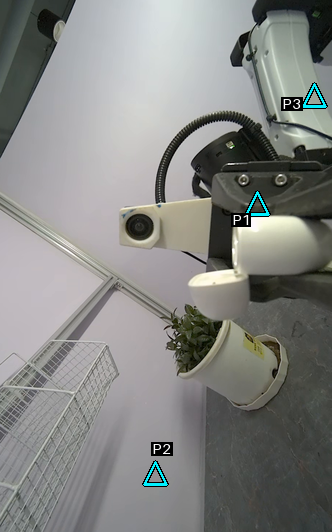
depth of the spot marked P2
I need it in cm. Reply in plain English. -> In camera coordinates, the spot marked P2 has a depth of 49.7 centimeters.
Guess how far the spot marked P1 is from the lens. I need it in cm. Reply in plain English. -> From the lens, the spot marked P1 is about 14.0 centimeters away.
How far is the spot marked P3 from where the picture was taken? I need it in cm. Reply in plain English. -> The spot marked P3 lies at roughly 26.2 centimeters from the camera.
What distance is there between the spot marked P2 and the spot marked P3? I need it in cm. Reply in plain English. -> The Euclidean distance from the spot marked P2 to the spot marked P3 measures 65.1 centimeters.
